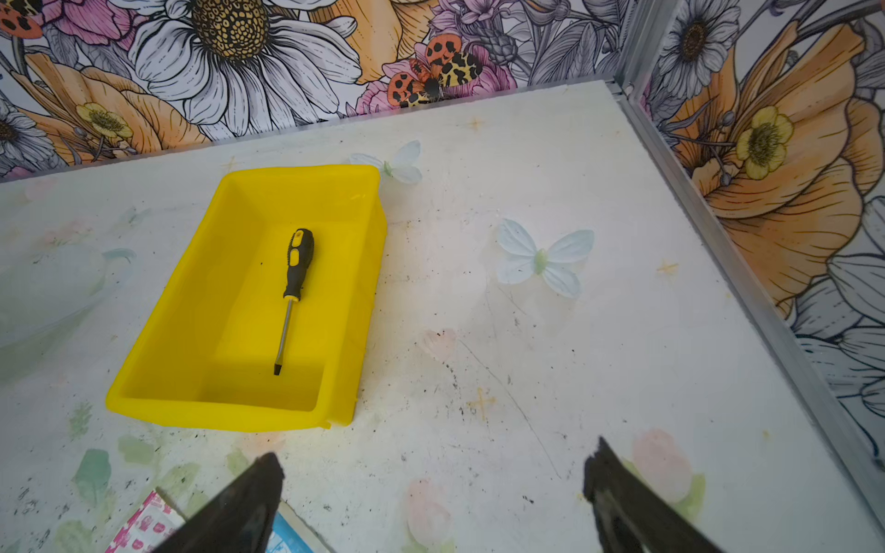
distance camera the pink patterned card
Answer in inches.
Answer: 10 inches
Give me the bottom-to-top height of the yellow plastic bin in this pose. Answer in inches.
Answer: 3 inches
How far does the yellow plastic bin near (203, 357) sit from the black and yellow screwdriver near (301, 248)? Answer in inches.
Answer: 5 inches
